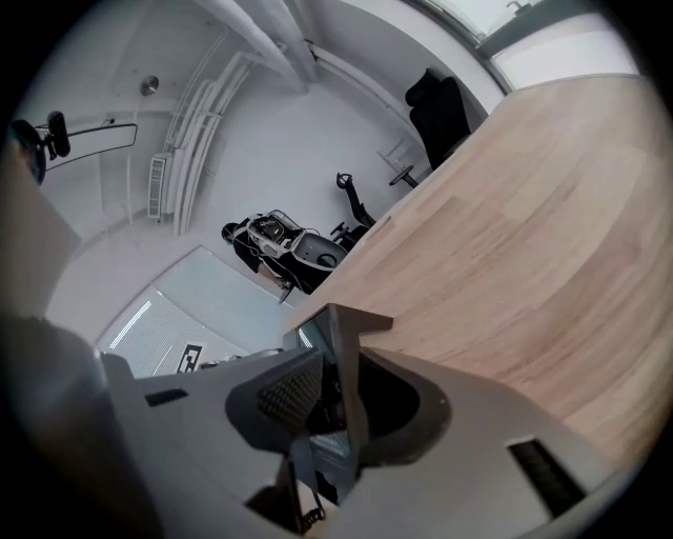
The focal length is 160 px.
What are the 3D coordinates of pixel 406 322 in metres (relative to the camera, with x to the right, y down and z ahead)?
(0.087, 0.067, 0.188)

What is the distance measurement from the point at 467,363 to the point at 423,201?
34.0 cm

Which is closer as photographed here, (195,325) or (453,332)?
(453,332)

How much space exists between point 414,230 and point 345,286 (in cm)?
22.4

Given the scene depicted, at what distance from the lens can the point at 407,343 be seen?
0.168m

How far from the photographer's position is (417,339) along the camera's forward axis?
159mm

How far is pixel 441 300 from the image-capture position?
16.3 centimetres

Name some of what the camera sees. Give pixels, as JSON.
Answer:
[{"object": "telephone", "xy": [342, 326]}]

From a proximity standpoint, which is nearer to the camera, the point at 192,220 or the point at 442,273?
the point at 442,273

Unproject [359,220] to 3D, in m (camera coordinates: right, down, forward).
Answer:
(0.250, -0.586, 1.836)

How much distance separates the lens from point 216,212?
84.97 inches

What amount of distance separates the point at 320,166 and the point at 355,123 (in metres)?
0.682

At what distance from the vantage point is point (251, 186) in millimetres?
1957

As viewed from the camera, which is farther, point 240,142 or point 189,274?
point 189,274

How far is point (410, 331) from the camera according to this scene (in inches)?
6.87

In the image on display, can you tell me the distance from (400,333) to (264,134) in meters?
2.545

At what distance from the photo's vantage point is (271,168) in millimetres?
1830

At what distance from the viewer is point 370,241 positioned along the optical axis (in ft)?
1.515
